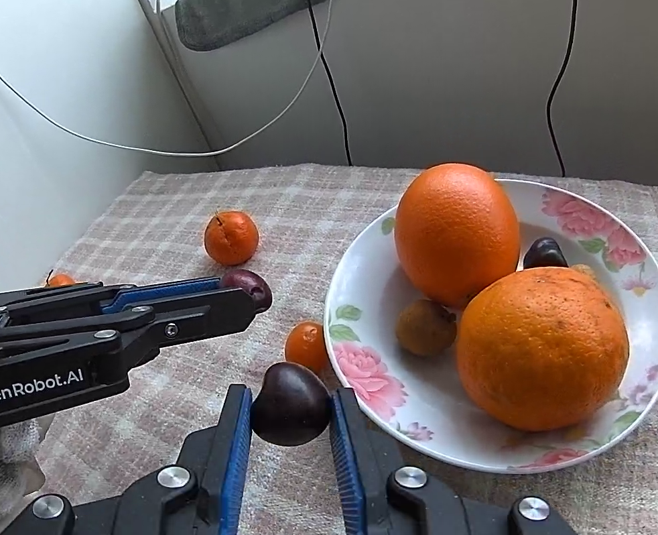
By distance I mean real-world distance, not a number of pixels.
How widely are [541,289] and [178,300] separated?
136 millimetres

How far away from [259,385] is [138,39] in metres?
0.51

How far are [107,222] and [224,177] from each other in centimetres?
15.2

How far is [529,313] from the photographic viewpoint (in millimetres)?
130

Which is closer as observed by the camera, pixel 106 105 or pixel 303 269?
pixel 303 269

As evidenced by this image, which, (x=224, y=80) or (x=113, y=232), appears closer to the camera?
(x=113, y=232)

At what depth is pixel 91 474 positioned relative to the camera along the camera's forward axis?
19.1 cm

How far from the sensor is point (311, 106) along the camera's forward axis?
472 mm

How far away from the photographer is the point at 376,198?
32.0 cm

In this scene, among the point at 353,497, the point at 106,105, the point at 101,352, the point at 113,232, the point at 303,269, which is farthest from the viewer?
the point at 106,105

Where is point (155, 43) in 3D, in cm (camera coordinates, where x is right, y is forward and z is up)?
(-23.9, 49.2, 32.7)

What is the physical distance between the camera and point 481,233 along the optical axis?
17.3 centimetres

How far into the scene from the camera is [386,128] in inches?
17.72

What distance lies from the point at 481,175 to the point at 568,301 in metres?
0.09

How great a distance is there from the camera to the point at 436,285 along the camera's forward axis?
18.8 cm

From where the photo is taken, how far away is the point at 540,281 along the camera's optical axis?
0.14 metres

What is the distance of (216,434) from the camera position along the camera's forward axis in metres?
0.09

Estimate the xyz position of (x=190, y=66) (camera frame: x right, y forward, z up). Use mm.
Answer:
(-188, 512, 288)

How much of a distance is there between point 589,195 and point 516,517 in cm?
27.4

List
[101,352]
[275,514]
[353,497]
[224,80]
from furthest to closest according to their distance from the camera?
[224,80]
[275,514]
[101,352]
[353,497]

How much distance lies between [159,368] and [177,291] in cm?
9.8

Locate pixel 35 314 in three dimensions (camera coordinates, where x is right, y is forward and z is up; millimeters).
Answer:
(-125, 144, -19)

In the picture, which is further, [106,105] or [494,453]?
[106,105]
